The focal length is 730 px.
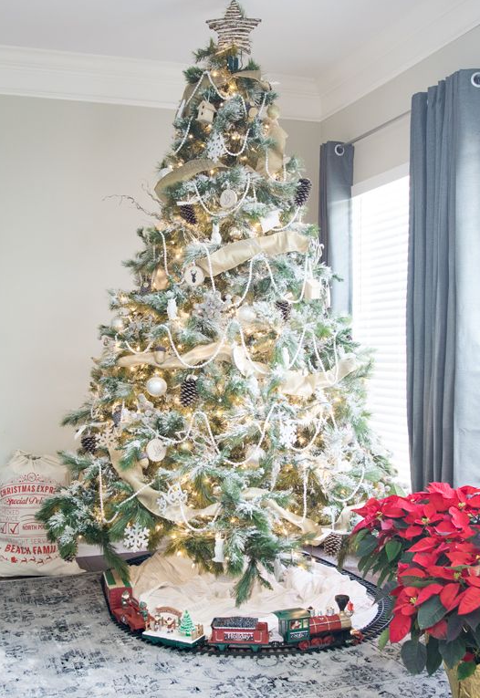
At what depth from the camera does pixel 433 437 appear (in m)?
3.19

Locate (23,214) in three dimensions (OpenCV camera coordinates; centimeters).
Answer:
(-121, -75, 405)

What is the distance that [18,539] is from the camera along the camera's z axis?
12.1 ft

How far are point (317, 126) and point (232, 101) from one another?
1695 millimetres

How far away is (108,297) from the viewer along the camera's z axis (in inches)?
164

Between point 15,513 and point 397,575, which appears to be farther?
point 15,513

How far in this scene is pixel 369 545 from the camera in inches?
87.0

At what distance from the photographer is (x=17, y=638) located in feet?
9.07

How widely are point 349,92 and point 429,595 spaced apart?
3.23m

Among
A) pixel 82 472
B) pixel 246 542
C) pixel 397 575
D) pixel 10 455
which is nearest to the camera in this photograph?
pixel 397 575

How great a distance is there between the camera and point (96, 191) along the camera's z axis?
4.17 metres

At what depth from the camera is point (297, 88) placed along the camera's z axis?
446cm

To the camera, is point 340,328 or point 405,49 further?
point 405,49

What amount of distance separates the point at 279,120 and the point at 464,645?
3.52 meters

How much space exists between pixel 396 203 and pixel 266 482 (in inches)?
72.5

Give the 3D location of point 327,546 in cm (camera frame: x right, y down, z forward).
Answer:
(35, 81, 297)

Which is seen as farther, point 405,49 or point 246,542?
point 405,49

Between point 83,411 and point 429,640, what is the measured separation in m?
1.91

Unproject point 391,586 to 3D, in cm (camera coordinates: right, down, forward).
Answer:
(43, 67, 207)

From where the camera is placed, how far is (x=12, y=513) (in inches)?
146

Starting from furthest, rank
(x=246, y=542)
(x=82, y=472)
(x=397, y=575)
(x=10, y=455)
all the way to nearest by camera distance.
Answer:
(x=10, y=455) > (x=82, y=472) > (x=246, y=542) > (x=397, y=575)

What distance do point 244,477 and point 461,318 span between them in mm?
1111

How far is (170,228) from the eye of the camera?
122 inches
